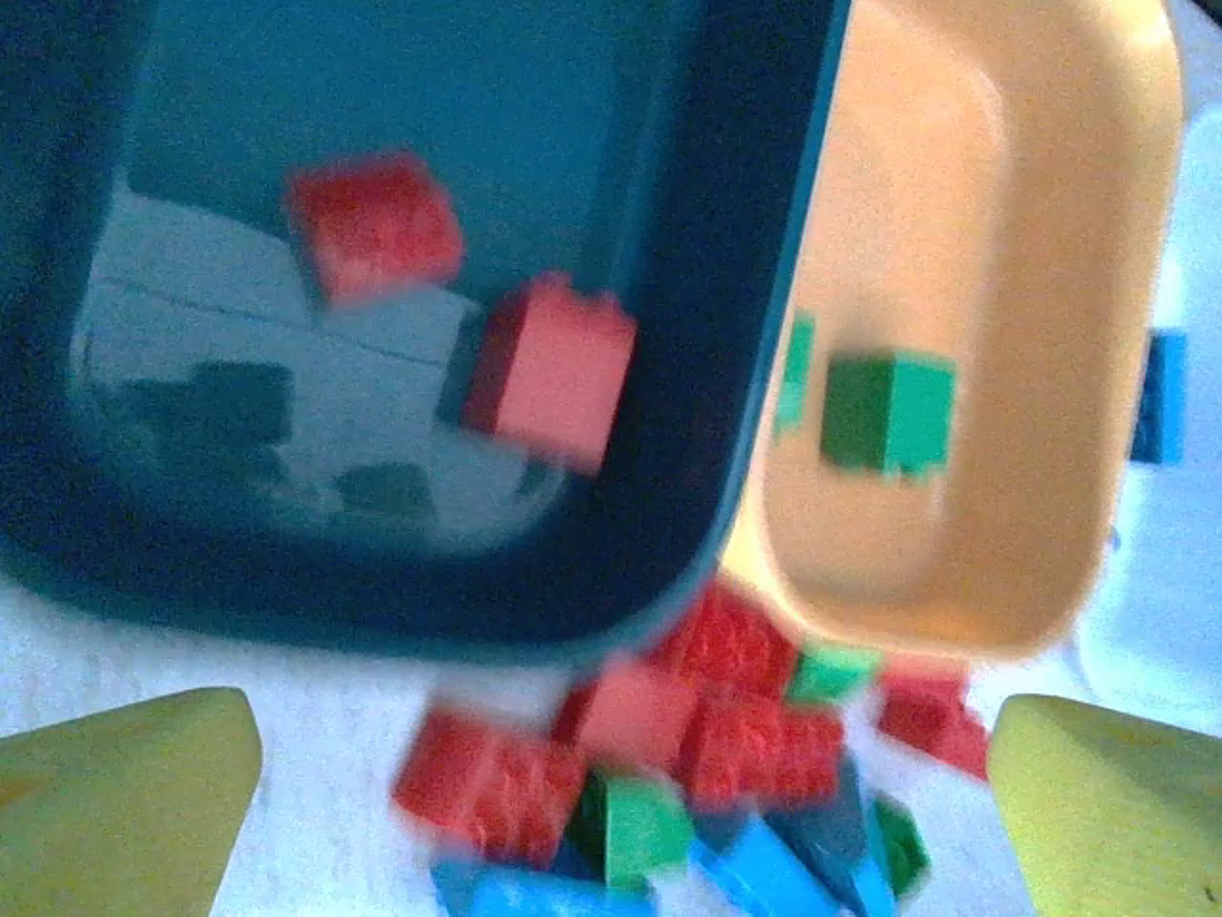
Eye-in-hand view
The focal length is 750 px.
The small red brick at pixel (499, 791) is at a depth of 8 inches.
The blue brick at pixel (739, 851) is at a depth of 9 inches.
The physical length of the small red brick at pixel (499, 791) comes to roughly 2 inches.
